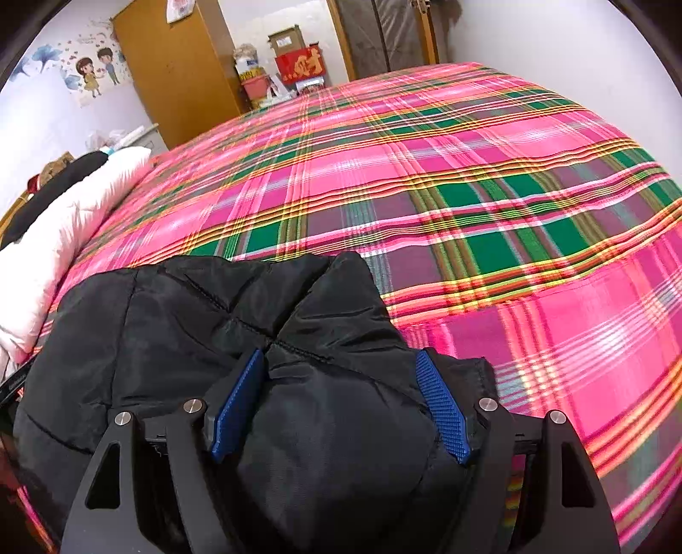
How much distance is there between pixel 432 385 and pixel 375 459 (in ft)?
0.119

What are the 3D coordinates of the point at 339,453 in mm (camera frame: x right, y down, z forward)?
(0, 64, 84)

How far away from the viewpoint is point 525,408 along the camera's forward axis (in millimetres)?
102

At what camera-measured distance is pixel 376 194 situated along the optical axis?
0.801 ft

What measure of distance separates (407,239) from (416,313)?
0.065m

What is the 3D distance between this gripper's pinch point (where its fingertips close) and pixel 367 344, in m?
0.015

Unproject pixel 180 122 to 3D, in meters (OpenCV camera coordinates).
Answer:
(-1.354, -1.381, 1.599)

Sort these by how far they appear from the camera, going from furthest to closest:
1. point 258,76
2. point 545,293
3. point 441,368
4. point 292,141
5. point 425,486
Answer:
point 258,76
point 292,141
point 545,293
point 441,368
point 425,486

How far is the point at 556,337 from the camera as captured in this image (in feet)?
0.384

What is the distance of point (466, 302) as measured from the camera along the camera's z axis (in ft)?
0.500

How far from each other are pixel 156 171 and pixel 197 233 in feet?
2.488

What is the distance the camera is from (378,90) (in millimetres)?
546

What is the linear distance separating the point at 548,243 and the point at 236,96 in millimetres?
2316

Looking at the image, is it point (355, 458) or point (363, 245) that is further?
point (363, 245)

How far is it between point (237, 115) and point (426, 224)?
219.0 centimetres

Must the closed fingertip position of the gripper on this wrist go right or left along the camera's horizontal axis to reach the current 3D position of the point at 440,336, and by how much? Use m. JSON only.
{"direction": "right", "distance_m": 0.059}

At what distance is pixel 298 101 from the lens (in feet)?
2.289

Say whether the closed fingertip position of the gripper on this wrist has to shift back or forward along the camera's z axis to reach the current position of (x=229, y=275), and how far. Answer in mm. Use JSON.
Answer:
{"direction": "forward", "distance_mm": 45}

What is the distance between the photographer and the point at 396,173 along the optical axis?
0.261 meters

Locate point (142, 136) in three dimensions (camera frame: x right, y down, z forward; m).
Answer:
(-1.160, -0.877, 1.017)

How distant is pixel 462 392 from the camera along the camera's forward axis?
0.077 metres

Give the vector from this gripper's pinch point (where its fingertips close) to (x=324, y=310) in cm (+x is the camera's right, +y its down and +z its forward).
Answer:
(-0.9, -2.2, 1.8)

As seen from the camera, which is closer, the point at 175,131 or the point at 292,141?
the point at 292,141

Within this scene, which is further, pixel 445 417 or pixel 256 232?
pixel 256 232

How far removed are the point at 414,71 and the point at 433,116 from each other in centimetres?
54.7

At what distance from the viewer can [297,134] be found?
1.464 feet

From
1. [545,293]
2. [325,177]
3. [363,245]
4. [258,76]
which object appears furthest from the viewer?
[258,76]
